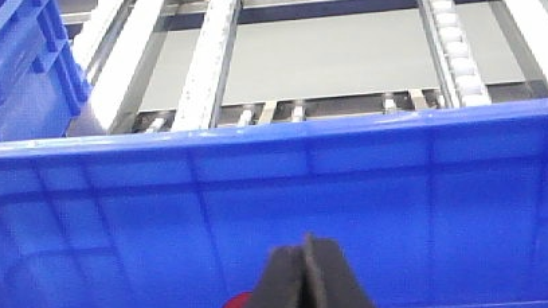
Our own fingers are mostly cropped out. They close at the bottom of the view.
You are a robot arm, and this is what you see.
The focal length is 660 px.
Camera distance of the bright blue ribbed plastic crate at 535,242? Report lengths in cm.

42.1 centimeters

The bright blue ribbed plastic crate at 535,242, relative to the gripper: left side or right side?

right

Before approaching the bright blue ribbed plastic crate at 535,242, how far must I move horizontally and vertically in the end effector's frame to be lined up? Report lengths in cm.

15.0 centimeters right / 15.4 centimeters down

